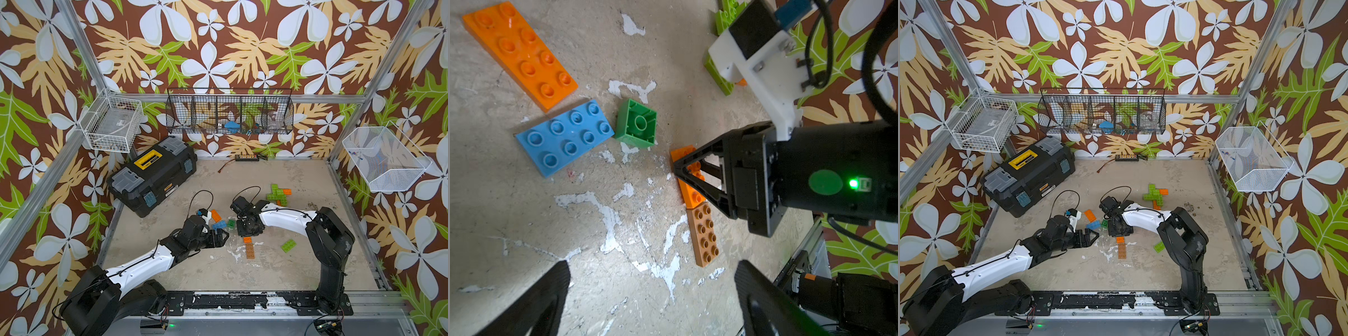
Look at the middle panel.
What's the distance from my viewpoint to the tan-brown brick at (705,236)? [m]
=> 0.231 m
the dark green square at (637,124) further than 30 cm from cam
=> no
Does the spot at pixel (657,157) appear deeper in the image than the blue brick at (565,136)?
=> yes
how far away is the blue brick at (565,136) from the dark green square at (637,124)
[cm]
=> 6.3 cm
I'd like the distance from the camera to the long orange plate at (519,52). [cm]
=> 11.6 cm
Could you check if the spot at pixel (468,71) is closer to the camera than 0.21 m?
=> yes
